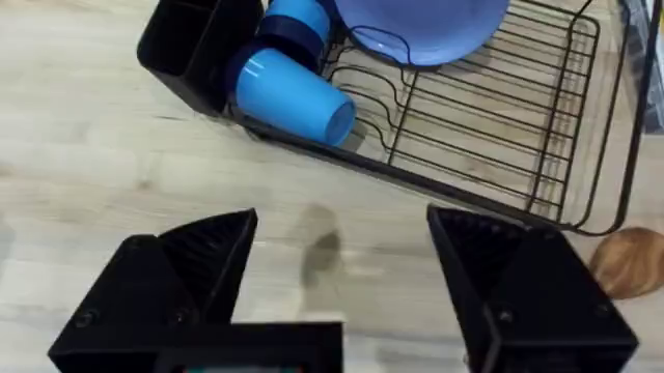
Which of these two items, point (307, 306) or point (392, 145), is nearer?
point (307, 306)

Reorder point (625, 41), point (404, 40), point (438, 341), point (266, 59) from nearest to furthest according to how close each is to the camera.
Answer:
point (266, 59)
point (438, 341)
point (404, 40)
point (625, 41)

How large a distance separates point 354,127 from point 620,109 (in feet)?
1.06

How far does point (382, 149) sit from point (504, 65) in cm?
18.9

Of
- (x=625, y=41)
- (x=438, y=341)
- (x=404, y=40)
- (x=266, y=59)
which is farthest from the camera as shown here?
(x=625, y=41)

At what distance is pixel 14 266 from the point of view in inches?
16.78

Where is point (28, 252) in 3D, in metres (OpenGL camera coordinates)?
(-0.349, -0.081, -0.429)

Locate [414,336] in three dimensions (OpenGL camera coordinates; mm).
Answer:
(83, -166, -404)

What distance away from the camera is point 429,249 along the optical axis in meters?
0.42

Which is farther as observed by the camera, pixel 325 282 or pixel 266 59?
pixel 325 282

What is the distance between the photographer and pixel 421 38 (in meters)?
0.43

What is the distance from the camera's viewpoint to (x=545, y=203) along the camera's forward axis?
1.414ft

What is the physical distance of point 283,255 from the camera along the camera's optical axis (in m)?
0.42

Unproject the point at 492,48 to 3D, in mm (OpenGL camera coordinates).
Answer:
(196, 168, -477)

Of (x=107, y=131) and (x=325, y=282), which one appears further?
(x=107, y=131)

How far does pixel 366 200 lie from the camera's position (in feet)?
1.43

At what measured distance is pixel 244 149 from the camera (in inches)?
17.80

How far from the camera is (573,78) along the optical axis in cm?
46.6

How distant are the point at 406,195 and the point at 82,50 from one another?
44.8 centimetres

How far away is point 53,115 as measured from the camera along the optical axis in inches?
18.32

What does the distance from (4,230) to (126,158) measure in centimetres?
15.6

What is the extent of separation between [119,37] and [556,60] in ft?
1.82
